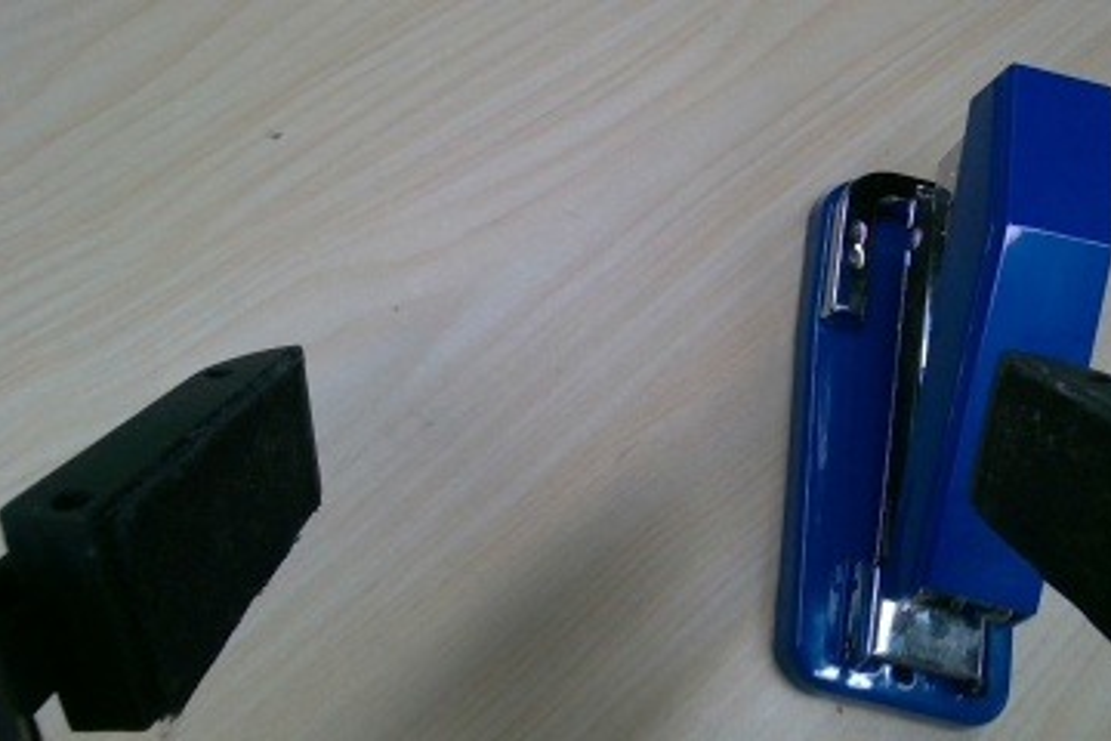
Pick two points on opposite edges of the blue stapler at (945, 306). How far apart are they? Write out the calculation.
Real size: about 13.5 cm
Endpoints: (862, 699), (994, 80)
Apparent size = sqrt((994 - 862)^2 + (699 - 80)^2) = 633 px
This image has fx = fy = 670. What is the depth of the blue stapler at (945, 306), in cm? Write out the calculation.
Distance from the camera = focal length * real size / apparent size = 670 * 13.5 / 633 = 14.3 cm
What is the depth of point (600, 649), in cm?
14.7
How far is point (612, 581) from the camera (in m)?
0.153
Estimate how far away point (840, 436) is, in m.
0.159
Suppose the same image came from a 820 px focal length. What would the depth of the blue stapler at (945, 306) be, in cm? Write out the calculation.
Distance from the camera = focal length * real size / apparent size = 820 * 13.5 / 633 = 17.5 cm
